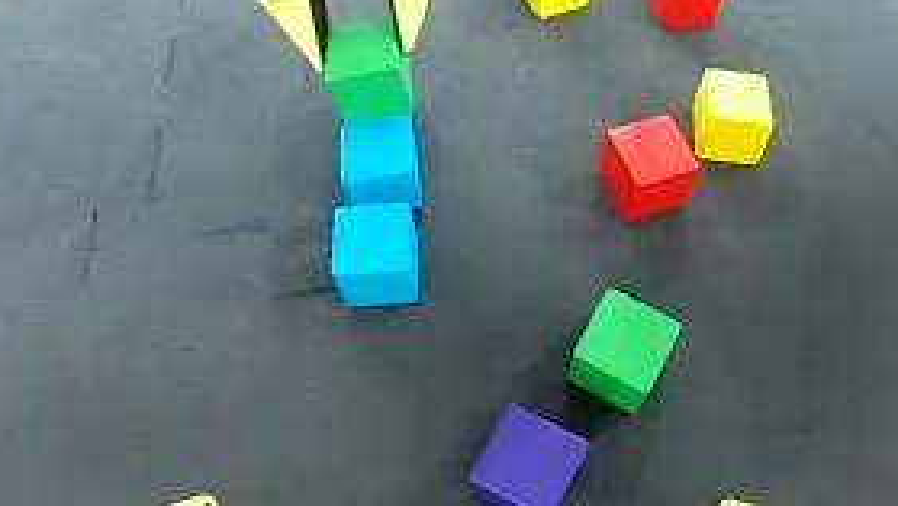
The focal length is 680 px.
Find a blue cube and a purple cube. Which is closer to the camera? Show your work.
Blue cube: at (374, 233), depth ≈ 25.7 cm
Purple cube: at (532, 459), depth ≈ 21.4 cm
Comparison: 21.4 < 25.7
Answer: purple cube
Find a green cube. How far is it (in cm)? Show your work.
Position in the image: (622, 346)
Opposite edges: (583, 331), (661, 370)
Apparent size = sqrt((661 - 583)^2 + (370 - 331)^2) = 87 px
Physical size ≈ 3.1 cm
Depth = focal length * physical size / apparent size = 680 * 3.1 / 87 = 24.2 cm
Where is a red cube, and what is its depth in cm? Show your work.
Position in the image: (651, 169)
Opposite edges: (637, 124), (664, 210)
Apparent size = sqrt((664 - 637)^2 + (210 - 124)^2) = 90 px
Physical size ≈ 3.8 cm
Depth = focal length * physical size / apparent size = 680 * 3.8 / 90 = 28.7 cm
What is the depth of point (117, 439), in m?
0.253
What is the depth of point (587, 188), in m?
0.296
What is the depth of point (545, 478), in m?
0.211
